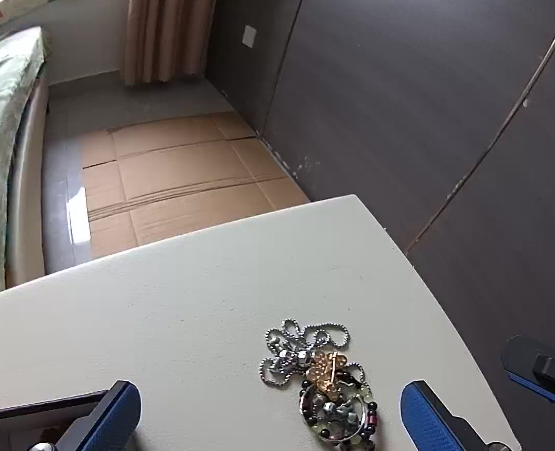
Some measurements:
What's the camera's distance to point <110, 84>?
=> Roughly 136.8 centimeters.
How far does the camera sit from point <50, 179>?
=> Approximately 89.1 centimeters.
Find a white table and give the pixel.
=> <189, 305>
The dark wall at <447, 104>: how much farther than point <144, 294>?
=> About 33.4 centimeters further away.
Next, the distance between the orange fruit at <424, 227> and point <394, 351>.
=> I don't see an orange fruit.
